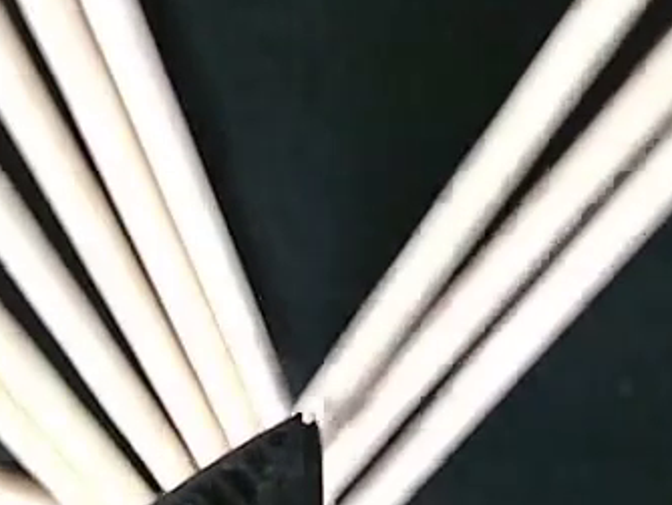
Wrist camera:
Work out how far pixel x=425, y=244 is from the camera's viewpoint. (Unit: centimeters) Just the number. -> 12.2
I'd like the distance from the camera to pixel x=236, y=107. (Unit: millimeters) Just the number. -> 116
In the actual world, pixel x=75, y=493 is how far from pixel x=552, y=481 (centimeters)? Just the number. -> 7.8
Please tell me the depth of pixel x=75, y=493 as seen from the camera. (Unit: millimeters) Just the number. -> 147
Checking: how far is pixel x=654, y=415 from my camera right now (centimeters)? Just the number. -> 13.8
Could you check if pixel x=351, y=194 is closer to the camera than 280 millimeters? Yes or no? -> Yes.
